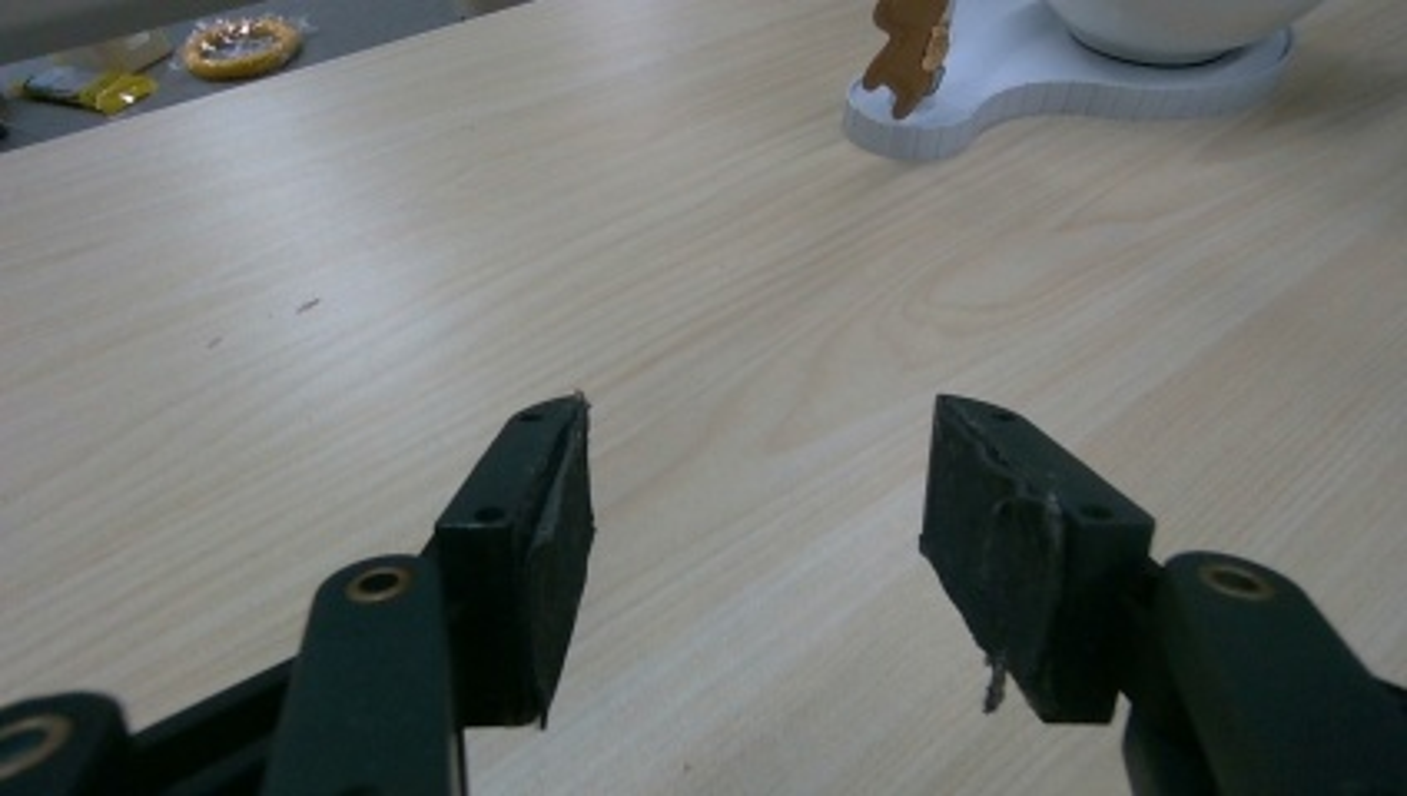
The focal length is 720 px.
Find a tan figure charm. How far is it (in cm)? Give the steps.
Position in the image: (907, 67)
Endpoints: (881, 52), (940, 62)
Size in the image = √((940 - 881)² + (62 - 52)²) = 60 px
Real size ≈ 2.5 cm
Distance from the camera = focal length × real size / size in the image = 720 × 2.5 / 60 = 30.0 cm
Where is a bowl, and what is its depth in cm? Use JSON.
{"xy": [1146, 31], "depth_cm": 31.2}
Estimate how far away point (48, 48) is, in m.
1.193
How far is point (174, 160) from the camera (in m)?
0.331
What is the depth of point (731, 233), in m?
0.282
